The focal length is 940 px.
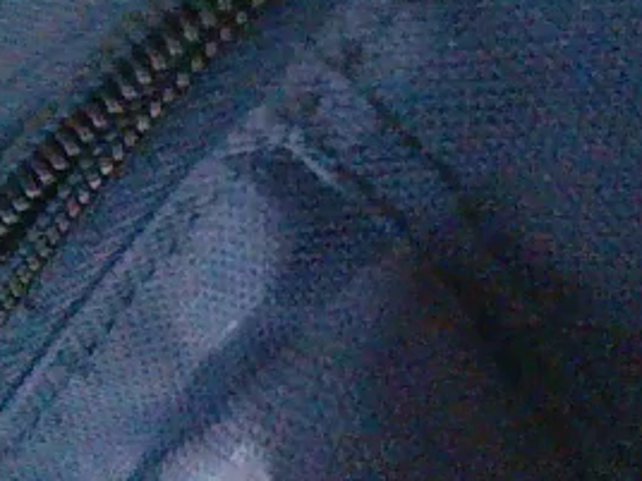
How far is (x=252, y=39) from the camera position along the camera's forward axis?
0.287ft

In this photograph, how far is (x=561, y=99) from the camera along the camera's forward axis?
79mm

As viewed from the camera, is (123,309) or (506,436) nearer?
(506,436)

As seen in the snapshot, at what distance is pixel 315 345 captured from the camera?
87 mm

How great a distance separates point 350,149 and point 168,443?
41mm

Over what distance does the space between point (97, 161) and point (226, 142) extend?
1.5 cm

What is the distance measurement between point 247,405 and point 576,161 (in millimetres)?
39

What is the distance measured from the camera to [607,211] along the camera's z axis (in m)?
0.079

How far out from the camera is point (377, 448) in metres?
0.079

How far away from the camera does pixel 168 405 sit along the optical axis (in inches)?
3.98

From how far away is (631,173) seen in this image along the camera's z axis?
7.8 centimetres

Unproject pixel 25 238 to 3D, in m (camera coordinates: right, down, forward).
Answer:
(-0.031, 0.000, 0.100)

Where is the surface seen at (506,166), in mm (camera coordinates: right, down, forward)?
(16, -6, 82)

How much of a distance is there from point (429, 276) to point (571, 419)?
18 mm

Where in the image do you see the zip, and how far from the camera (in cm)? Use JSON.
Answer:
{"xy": [63, 257], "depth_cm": 9.9}

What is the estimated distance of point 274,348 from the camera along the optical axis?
91 mm
